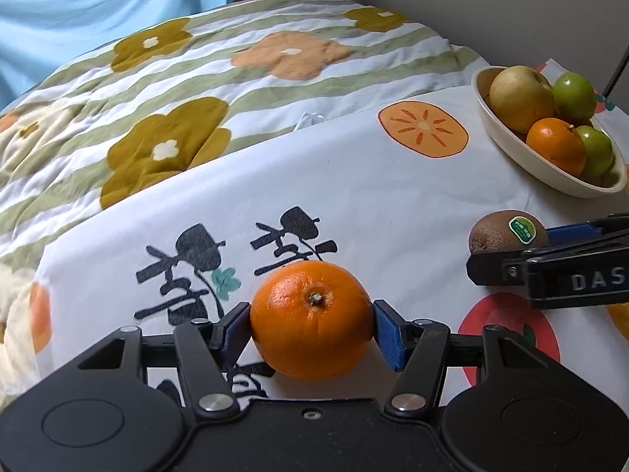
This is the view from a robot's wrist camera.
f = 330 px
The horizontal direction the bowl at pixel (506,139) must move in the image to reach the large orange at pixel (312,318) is left.
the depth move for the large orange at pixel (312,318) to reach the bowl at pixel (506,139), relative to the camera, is farther
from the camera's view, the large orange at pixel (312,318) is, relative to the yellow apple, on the left.
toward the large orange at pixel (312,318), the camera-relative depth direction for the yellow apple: closer
